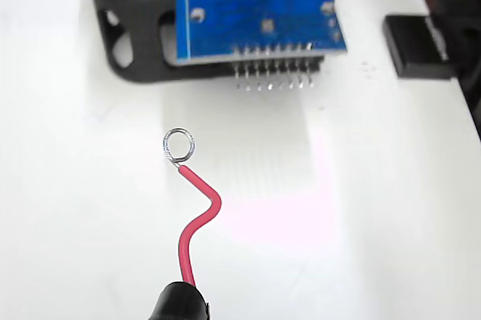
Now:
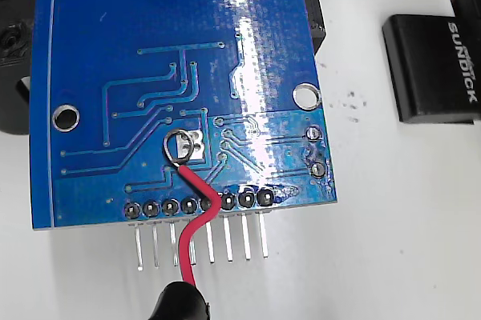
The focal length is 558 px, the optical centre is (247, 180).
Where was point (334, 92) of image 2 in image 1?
[353, 63]
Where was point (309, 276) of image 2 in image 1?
[344, 163]
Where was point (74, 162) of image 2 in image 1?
[201, 32]
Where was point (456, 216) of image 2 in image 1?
[445, 133]
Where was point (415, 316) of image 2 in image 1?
[424, 193]
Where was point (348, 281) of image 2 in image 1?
[371, 167]
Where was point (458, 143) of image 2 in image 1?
[441, 91]
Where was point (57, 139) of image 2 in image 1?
[191, 24]
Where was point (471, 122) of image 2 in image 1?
[449, 79]
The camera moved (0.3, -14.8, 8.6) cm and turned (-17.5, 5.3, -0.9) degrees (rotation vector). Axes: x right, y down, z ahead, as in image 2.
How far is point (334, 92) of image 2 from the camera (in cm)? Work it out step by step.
In image 1: (353, 63)
Lens distortion: too large to triangulate
Depth by eye ≈ 24.3 cm
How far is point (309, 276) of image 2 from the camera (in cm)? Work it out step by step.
In image 1: (344, 163)
Lens distortion: small
Without the rotation = (344, 163) rotated by (17.5, -5.3, 0.9) degrees = (297, -12)
Disparity in y = -12 - 276 = -288 px
Pixels from centre = -12 - 180 = -192 px
Depth = (focal length × move down - pixels from centre × move ahead) / disparity = (558 × (-14.8) - (-192) × 8.6) / (-288) = (-8258.4 - (-1651.2)) / (-288) = -6607.2 / (-288) = 22.9 cm
